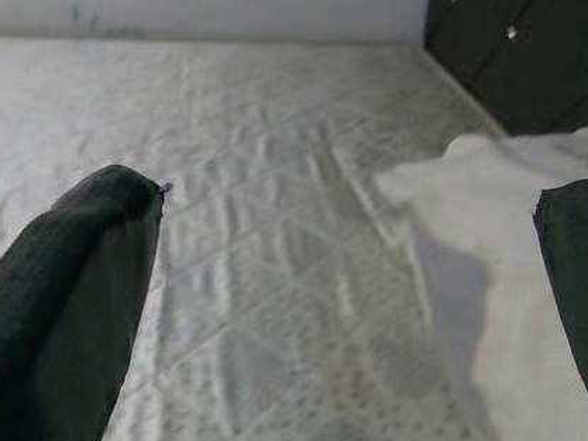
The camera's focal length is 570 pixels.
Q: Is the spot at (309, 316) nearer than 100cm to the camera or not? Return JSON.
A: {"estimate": true}
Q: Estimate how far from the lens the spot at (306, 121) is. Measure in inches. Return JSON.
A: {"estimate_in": 40}
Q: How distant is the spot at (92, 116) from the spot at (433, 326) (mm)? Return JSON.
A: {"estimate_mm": 688}
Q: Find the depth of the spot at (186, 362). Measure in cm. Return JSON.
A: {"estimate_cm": 56}
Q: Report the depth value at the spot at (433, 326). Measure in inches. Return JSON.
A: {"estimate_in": 24}
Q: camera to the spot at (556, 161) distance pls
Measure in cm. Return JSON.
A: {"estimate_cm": 60}
